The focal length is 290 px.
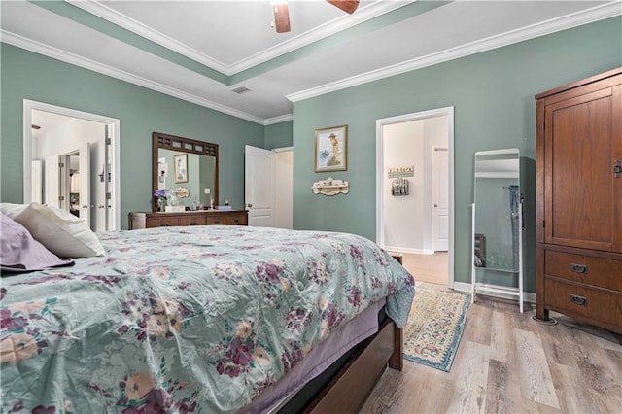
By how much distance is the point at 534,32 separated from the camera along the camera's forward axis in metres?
2.86

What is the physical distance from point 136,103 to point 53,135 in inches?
126

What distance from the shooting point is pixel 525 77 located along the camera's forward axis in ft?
9.63

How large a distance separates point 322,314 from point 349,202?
10.3ft

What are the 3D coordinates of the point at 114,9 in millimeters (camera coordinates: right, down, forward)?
(-1906, -1915, 2789)

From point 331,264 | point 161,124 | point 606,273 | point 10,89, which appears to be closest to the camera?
point 331,264

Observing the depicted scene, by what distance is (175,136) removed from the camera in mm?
4355

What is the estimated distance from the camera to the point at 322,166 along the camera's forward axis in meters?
4.38

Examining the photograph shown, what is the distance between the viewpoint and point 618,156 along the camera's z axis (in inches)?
80.8

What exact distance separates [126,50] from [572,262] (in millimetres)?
4724

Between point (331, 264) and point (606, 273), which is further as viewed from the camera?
point (606, 273)

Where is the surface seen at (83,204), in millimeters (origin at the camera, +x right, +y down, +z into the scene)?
(-3347, -36, 4230)

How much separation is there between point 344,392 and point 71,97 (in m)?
4.09

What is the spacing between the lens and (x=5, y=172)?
113 inches

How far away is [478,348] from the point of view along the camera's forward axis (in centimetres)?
200

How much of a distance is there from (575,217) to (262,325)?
2647mm

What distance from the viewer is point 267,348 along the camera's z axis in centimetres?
85

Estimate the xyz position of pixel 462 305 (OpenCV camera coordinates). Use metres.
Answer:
(1.47, 0.96, 2.79)

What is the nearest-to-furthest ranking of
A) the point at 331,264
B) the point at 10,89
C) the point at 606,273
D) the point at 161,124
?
the point at 331,264
the point at 606,273
the point at 10,89
the point at 161,124

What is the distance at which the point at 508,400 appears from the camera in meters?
1.48

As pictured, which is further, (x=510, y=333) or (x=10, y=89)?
(x=10, y=89)

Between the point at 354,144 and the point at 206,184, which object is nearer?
the point at 354,144

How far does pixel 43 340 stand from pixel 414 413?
155 centimetres
